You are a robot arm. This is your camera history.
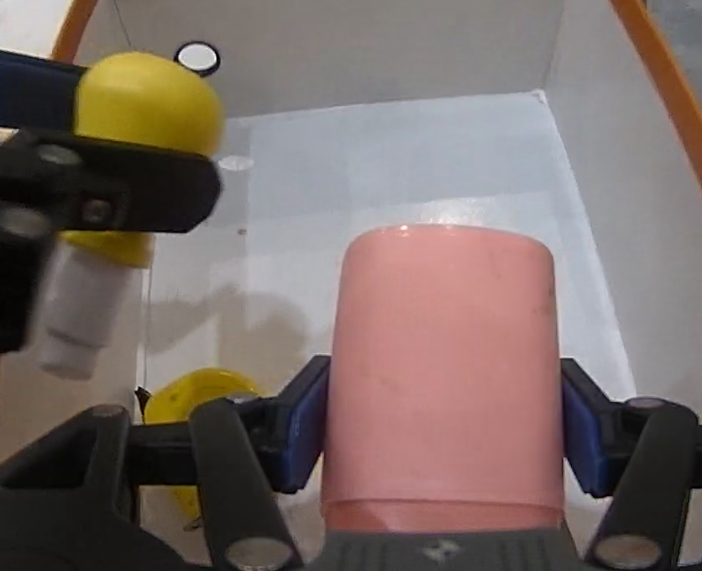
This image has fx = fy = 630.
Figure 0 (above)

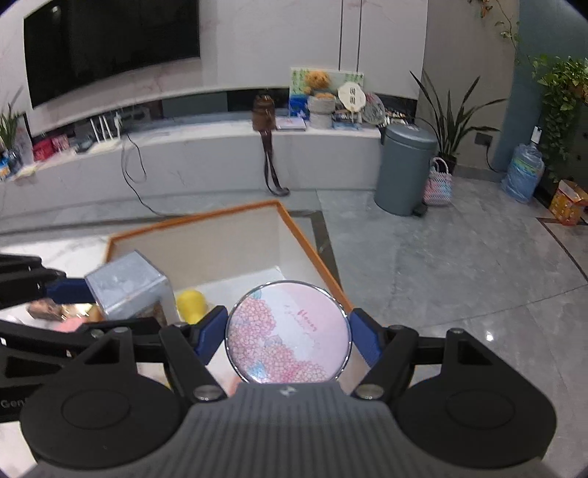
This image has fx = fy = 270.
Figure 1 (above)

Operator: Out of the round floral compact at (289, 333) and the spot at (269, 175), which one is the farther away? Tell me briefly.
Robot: Farther: the spot at (269, 175)
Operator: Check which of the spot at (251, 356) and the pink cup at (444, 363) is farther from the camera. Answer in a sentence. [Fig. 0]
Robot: The spot at (251, 356) sits farther back.
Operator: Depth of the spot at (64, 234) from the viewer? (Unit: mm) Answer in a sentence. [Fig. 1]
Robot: It's roughly 1119 mm from the lens.
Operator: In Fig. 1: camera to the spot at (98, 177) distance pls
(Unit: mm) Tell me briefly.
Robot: Around 1220 mm.
